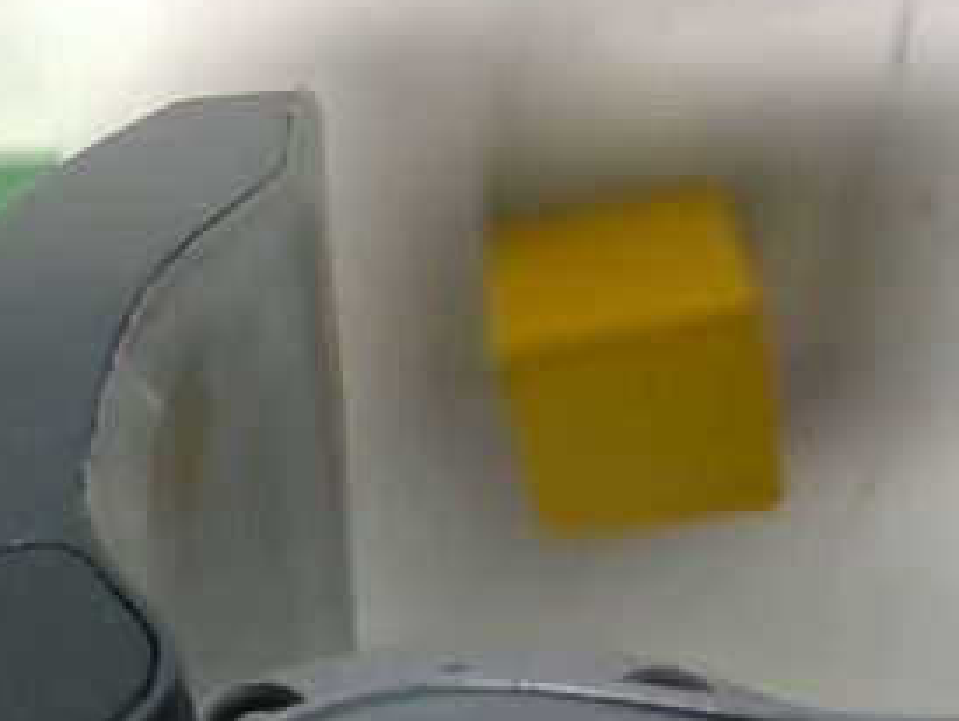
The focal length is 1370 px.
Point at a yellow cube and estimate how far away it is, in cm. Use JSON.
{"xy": [621, 309], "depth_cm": 21.4}
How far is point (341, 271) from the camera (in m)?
0.25
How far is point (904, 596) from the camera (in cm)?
27.7
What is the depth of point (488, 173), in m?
0.23
